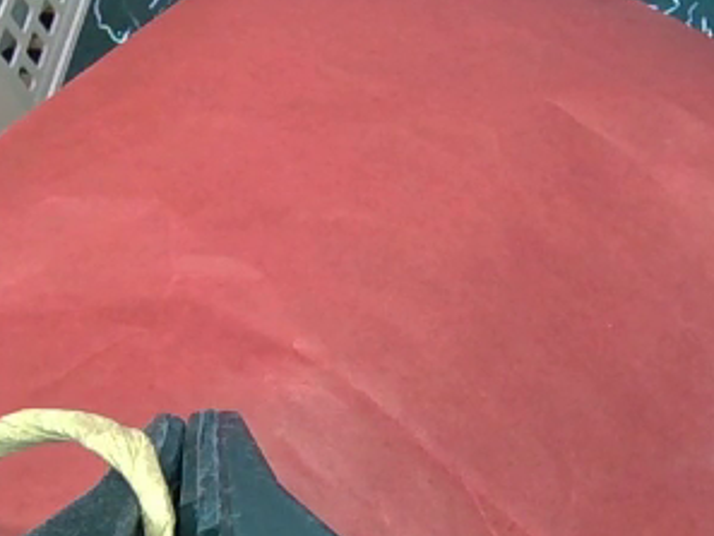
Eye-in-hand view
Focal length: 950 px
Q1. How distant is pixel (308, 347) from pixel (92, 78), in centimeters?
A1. 13.8 cm

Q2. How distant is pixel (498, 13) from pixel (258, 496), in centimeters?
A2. 23.9 cm

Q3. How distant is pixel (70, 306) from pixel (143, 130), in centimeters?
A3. 7.0 cm

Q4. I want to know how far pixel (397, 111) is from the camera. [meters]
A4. 0.271 m

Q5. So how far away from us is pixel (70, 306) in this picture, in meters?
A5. 0.218 m

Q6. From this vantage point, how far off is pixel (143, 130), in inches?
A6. 10.6 in

